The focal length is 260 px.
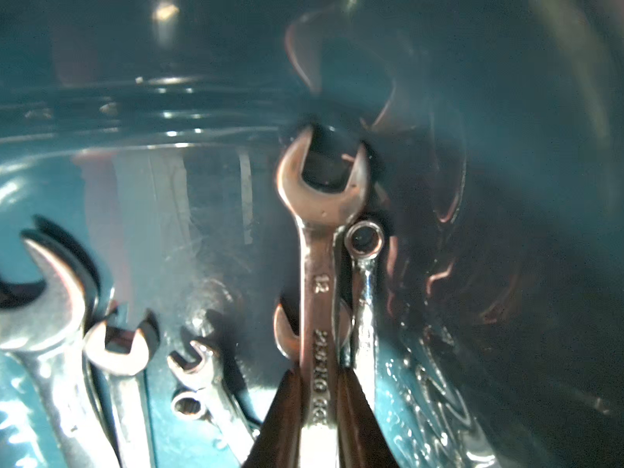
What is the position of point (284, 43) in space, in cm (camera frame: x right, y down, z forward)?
(-0.7, -4.9, 7.2)

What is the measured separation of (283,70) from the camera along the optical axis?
0.07 metres

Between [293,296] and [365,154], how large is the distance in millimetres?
49

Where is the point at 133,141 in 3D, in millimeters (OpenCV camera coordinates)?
(-50, -24, 75)

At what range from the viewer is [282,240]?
8.5 centimetres

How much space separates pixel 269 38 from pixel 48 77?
5.9cm

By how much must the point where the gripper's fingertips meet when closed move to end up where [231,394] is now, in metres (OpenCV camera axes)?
(-0.033, 0.006, 0.003)

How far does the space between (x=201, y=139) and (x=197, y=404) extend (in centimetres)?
8.7

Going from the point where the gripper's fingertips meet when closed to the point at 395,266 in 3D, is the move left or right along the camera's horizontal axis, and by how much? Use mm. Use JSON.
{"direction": "right", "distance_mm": 26}

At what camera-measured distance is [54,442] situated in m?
0.10

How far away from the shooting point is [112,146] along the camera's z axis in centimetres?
7.5

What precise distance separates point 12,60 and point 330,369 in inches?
4.59

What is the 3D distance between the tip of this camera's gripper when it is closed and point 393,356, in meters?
0.03

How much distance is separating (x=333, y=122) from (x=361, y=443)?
78mm

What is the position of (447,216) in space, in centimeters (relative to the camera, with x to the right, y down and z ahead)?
(4.5, -0.6, 8.6)

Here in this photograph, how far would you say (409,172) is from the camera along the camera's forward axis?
0.08 meters

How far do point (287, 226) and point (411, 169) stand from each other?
0.140 ft

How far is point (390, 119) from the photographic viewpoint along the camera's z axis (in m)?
0.08

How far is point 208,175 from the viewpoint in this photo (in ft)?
0.26

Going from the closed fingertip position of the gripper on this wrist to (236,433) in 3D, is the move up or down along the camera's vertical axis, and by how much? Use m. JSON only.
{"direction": "down", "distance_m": 0.022}

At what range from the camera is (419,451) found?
0.11 m

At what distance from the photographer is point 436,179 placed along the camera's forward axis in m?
0.08
